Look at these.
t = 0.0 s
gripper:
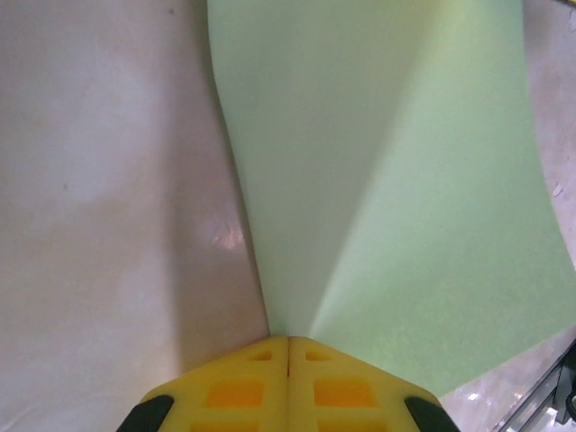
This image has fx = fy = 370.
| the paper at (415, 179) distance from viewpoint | 104mm |
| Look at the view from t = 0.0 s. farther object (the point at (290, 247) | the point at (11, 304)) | the point at (290, 247) |
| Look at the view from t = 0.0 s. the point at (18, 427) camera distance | 61mm |
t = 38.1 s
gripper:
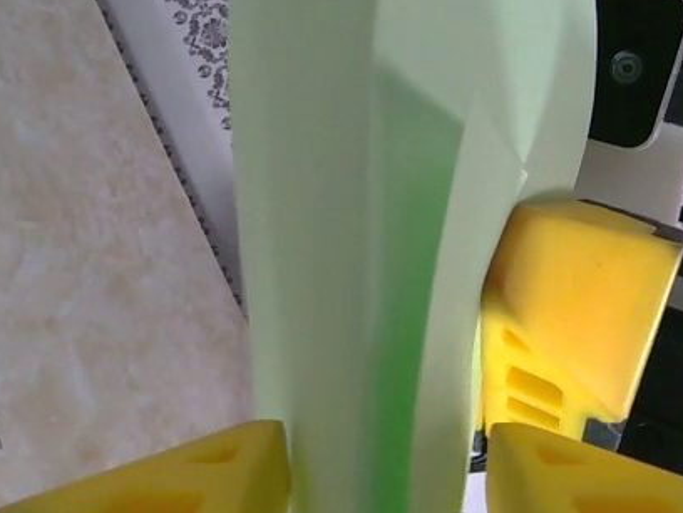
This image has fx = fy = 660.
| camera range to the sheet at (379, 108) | 71mm |
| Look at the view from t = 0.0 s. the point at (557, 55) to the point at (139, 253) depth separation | 73mm |
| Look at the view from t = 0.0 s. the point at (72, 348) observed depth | 63mm |
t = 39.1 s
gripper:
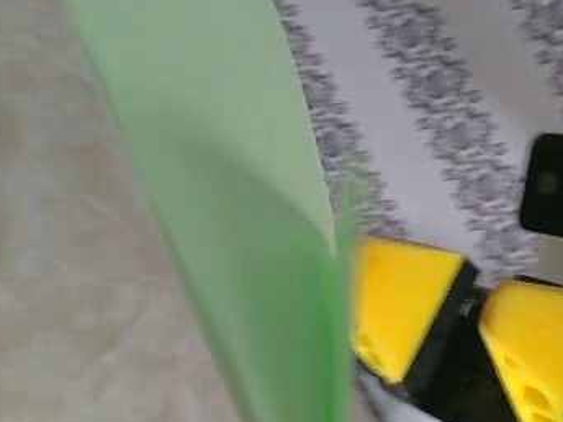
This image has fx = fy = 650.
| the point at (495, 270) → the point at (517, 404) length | 524mm |
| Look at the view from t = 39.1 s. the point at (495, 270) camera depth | 671mm |
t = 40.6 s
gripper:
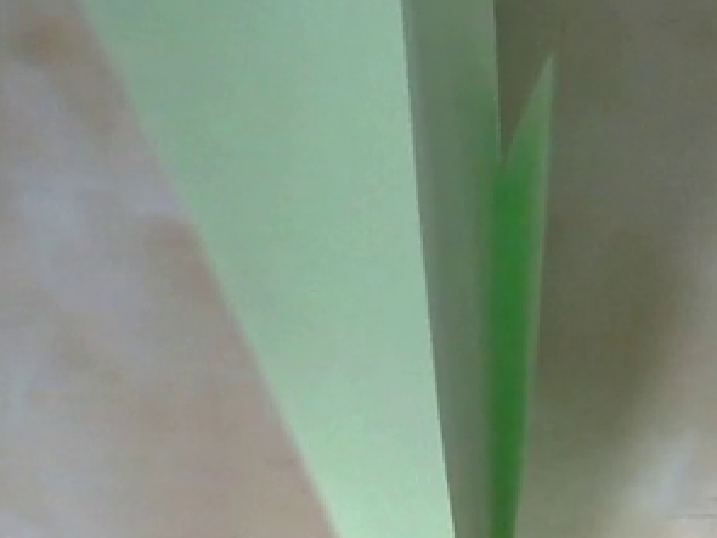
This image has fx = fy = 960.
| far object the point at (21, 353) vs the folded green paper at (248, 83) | the point at (21, 353) |
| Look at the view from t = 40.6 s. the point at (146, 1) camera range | 145mm |
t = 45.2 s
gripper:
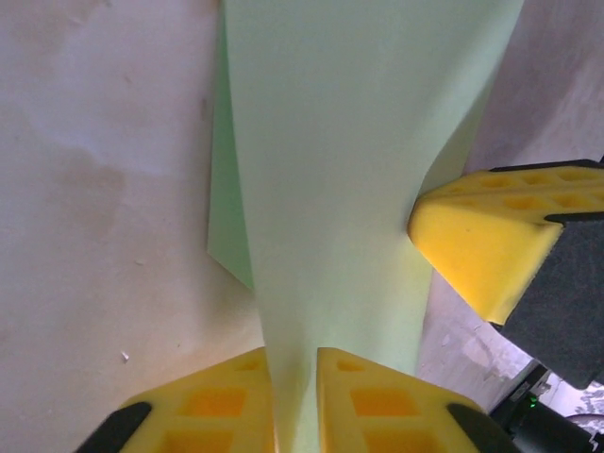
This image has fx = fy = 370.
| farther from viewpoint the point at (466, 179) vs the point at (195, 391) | the point at (466, 179) |
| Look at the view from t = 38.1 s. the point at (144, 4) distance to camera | 685mm |
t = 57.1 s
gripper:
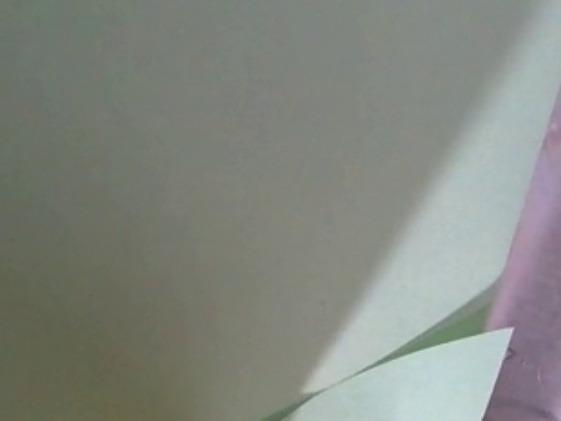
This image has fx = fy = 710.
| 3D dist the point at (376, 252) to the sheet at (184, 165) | 39mm |
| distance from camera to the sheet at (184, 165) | 70mm |
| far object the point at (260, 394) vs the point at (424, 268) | the point at (424, 268) |
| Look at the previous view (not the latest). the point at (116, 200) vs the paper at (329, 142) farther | the paper at (329, 142) |
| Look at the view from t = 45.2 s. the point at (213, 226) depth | 76mm |
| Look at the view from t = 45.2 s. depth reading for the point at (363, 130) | 94mm |
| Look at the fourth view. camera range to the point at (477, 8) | 121mm |
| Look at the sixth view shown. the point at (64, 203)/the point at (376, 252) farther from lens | the point at (376, 252) |
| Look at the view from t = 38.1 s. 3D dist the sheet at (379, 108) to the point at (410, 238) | 15mm |
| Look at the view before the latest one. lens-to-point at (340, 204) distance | 98mm |
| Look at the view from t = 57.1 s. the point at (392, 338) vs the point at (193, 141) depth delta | 40mm |
